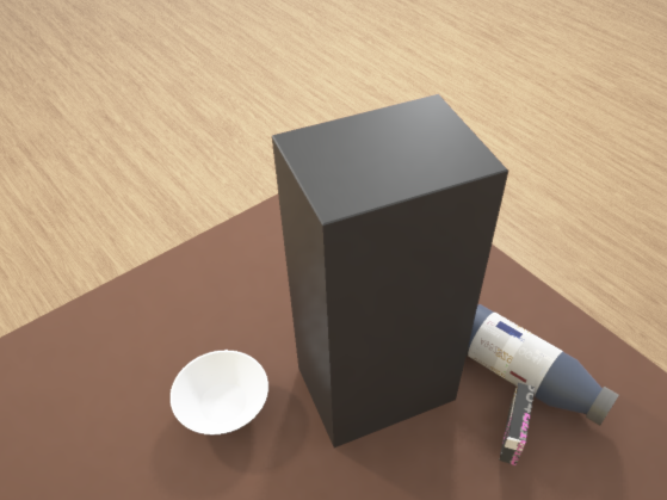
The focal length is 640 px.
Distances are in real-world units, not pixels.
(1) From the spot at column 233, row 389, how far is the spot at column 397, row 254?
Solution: 25 cm
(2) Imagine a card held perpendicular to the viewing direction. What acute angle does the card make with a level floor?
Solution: 44°
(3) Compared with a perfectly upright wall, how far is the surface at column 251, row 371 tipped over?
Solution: 42°
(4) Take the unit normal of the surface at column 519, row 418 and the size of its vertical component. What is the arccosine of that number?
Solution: 1°
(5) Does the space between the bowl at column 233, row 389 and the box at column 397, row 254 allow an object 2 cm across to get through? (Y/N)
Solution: Y
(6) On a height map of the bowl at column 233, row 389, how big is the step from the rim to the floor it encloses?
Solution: 2 cm
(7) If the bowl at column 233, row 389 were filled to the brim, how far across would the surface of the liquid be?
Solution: 8 cm
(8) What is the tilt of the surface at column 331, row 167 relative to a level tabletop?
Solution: 0°
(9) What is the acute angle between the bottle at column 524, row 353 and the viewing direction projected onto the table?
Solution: 48°
